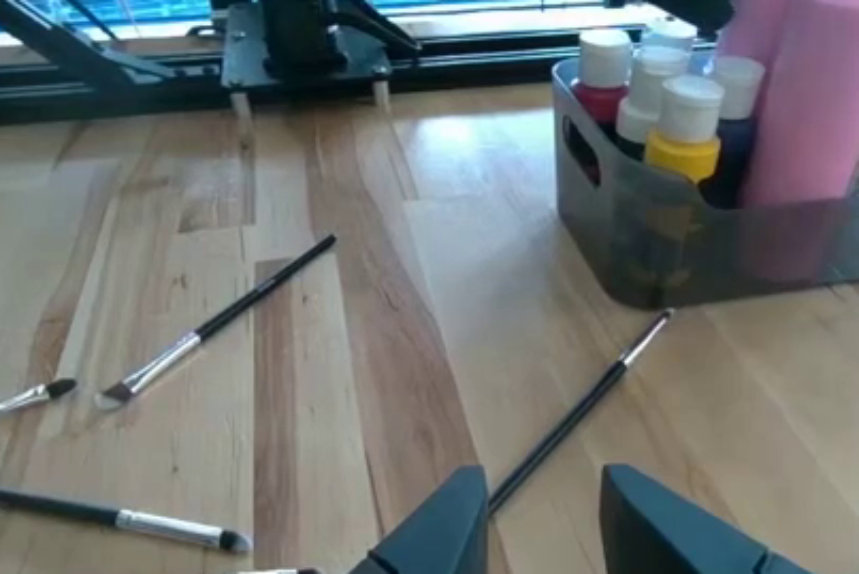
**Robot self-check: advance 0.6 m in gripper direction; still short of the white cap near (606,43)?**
no

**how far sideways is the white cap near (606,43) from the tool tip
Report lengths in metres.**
0.047 m to the right

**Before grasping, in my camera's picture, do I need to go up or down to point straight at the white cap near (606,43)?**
up

